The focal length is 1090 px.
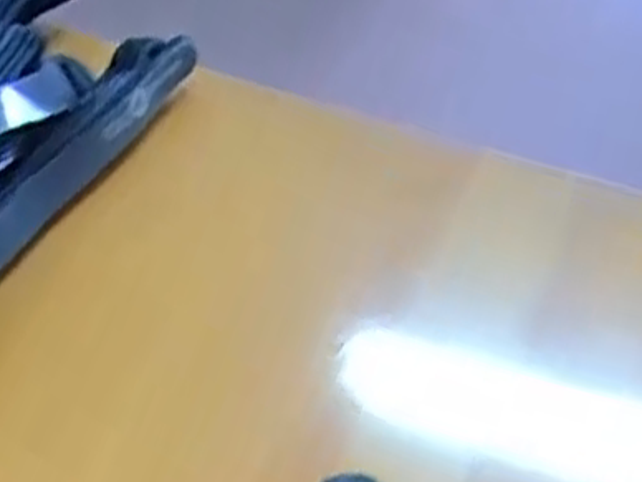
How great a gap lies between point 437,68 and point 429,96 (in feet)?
0.269

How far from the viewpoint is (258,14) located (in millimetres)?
1582

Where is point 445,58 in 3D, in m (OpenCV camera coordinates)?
(0.190, -0.278, 1.668)

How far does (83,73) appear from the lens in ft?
1.560

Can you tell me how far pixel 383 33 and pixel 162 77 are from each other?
3.793 ft

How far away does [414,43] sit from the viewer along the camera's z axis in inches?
63.09

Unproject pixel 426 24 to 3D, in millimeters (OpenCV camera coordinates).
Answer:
(150, -311, 1570)

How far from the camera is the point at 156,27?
158.8cm

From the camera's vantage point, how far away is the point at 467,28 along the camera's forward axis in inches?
63.17

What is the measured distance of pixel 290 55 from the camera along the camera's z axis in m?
1.680

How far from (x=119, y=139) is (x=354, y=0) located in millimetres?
1154

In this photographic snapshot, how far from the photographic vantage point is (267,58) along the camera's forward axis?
5.485 feet

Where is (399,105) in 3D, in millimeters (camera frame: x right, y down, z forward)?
(124, -216, 1740)

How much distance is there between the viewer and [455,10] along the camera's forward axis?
1.552 metres

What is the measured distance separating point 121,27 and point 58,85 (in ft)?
3.734

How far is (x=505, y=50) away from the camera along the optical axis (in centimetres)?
165.4
